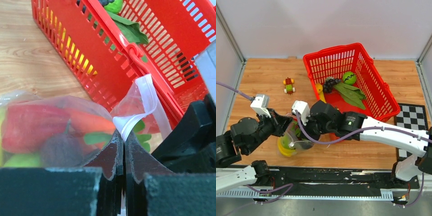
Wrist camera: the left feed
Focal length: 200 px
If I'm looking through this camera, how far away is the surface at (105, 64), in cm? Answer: 34.6 centimeters or so.
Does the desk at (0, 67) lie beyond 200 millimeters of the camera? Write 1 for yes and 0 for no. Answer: 1
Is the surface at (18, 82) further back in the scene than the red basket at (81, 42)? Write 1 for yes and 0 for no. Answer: 1
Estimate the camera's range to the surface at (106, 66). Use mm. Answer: About 345 millimeters from the camera.
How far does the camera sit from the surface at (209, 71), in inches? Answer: The depth is 3.9 inches.
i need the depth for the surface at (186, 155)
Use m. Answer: About 0.161 meters.
